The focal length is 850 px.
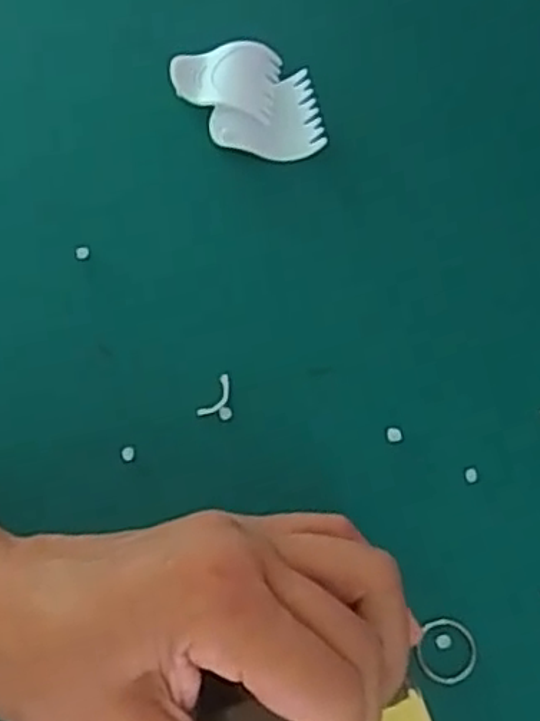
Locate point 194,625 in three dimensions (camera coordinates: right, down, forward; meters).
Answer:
(-0.019, 0.068, 0.222)

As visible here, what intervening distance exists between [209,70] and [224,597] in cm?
23.7

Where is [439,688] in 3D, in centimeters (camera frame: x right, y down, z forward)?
(5.7, 11.1, 29.4)

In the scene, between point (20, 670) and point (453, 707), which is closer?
point (20, 670)

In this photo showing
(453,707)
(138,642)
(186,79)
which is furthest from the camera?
(186,79)

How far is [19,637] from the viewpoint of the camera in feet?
0.775

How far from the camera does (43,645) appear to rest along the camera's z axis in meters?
0.233

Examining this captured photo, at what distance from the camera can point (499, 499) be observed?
31.8cm

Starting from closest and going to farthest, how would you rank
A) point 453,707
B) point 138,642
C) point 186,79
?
1. point 138,642
2. point 453,707
3. point 186,79

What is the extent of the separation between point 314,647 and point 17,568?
90 millimetres

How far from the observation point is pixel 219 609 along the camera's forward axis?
22.1 centimetres

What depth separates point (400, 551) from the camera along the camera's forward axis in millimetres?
308

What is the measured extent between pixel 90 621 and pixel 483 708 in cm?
14.3

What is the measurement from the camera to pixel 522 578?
1.007ft

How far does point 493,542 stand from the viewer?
31.1 centimetres

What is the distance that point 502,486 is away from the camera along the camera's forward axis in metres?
0.320

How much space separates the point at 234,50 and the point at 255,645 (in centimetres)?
25.9

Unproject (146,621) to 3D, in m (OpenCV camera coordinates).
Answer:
(-0.032, 0.068, 0.225)

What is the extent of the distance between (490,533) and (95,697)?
15.5 centimetres

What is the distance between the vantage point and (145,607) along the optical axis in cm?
22.7

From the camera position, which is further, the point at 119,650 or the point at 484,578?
the point at 484,578

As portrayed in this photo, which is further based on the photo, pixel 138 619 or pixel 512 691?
pixel 512 691
